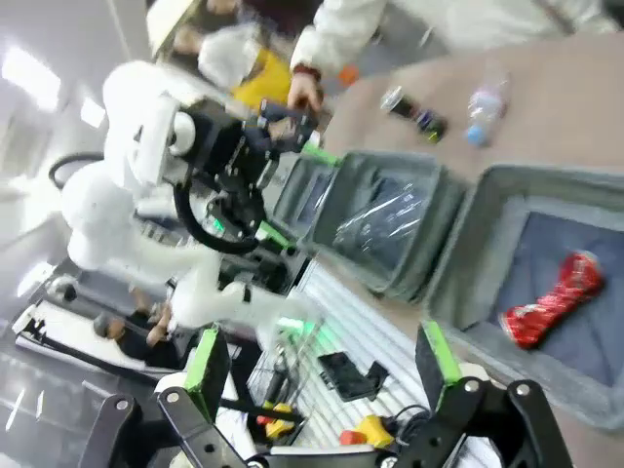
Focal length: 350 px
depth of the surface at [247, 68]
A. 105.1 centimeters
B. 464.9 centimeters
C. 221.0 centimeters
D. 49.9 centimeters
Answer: C. 221.0 centimeters
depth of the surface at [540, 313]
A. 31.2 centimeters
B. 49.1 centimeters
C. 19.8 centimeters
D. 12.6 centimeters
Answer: A. 31.2 centimeters
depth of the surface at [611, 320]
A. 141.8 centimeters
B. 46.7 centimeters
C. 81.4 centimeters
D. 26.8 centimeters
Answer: D. 26.8 centimeters
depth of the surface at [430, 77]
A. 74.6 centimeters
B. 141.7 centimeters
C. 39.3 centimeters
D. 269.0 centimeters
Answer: A. 74.6 centimeters
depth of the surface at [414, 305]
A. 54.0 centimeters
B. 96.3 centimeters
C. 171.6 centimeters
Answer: A. 54.0 centimeters
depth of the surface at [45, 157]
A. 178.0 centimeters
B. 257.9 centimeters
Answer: B. 257.9 centimeters
